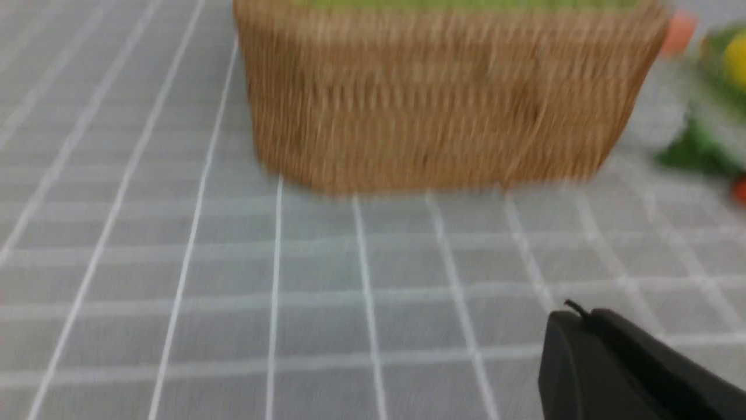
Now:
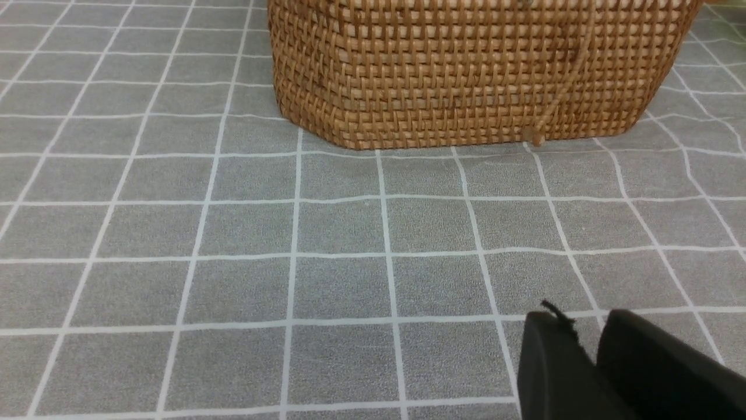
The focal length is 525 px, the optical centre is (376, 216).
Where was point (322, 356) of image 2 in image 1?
[304, 395]
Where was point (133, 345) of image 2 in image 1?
[115, 390]
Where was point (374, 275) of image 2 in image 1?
[355, 314]
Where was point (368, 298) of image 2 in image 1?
[349, 337]
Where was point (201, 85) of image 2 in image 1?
[187, 139]
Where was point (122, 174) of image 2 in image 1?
[107, 225]
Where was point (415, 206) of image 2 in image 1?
[394, 247]
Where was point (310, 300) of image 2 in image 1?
[292, 340]
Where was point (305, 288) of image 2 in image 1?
[287, 329]
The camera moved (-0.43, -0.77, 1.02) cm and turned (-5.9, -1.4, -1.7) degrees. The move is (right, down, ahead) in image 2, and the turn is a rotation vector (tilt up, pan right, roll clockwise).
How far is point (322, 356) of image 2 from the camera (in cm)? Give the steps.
Same point in image 1: (304, 395)
Lens distortion: small
Corrected for the turn = (304, 395) rotated by (5.9, 1.4, 1.7) degrees = (315, 334)
Parallax in y = 334 - 356 = -22 px
Pixels from centre = 334 - 216 = 118 px
Depth = (focal length × move down - pixels from centre × move ahead) / parallax = (525 × (-0.77) - 118 × 1.02) / (-22) = (-404.25 - 120.36) / (-22) = -524.61 / (-22) = 23.8 cm
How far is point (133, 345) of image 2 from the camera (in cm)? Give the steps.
Same point in image 1: (115, 390)
Lens distortion: small
Corrected for the turn = (115, 390) rotated by (5.9, 1.4, 1.7) degrees = (134, 323)
Parallax in y = 323 - 345 = -22 px
Pixels from centre = 323 - 216 = 107 px
Depth = (focal length × move down - pixels from centre × move ahead) / parallax = (525 × (-0.77) - 107 × 1.02) / (-22) = (-404.25 - 109.14) / (-22) = -513.39 / (-22) = 23.3 cm
